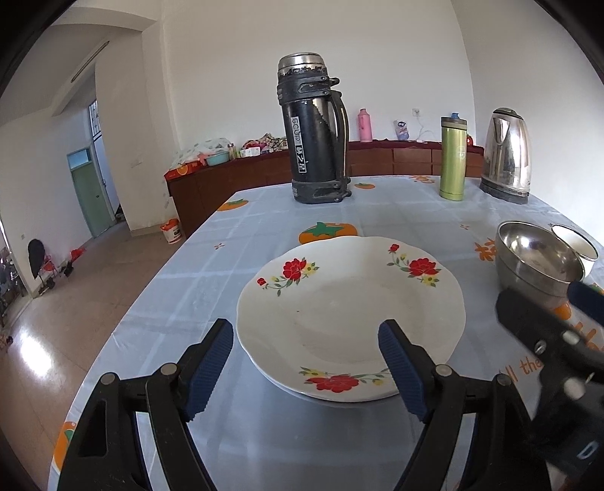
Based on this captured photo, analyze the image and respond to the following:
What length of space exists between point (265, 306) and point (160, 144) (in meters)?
3.216

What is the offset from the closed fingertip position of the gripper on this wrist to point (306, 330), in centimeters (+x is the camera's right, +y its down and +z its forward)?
(0.2, 2.6, 6.6)

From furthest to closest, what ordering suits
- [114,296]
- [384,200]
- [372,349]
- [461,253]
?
[114,296]
[384,200]
[461,253]
[372,349]

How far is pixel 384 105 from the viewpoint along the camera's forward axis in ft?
6.368

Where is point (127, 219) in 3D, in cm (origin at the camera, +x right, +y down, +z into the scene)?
(-297.5, -68.2, 302.8)

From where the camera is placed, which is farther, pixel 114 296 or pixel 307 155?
pixel 114 296

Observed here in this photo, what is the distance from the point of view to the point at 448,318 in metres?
0.144

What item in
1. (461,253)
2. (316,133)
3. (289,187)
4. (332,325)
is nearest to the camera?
(332,325)

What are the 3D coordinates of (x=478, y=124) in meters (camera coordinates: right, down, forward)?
(2.002, -1.570, 1.761)

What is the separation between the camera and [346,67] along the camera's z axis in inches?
69.15

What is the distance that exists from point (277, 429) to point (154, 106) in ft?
11.251

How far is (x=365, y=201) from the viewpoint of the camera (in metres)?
0.464

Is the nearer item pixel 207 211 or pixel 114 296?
pixel 114 296

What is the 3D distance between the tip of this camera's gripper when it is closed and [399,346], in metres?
0.059

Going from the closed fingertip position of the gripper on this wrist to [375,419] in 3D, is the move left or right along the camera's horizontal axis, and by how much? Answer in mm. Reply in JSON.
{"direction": "right", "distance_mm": 48}

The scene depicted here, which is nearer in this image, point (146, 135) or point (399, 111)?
point (399, 111)

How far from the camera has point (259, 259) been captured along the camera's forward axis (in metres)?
0.320

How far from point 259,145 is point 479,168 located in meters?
2.328

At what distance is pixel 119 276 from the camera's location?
6.873 ft

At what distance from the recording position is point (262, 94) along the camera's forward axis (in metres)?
2.010

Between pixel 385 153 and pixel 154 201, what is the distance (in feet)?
10.050

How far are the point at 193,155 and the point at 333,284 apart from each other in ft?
8.479

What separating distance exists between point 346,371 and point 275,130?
258.1 centimetres

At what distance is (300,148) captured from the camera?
430 millimetres

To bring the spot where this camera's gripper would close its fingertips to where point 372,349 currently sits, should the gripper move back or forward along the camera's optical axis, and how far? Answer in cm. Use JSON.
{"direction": "forward", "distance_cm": 3.8}

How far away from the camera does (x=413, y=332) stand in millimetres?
162

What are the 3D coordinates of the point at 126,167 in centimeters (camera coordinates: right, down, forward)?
(-268.8, -139.8, 252.6)
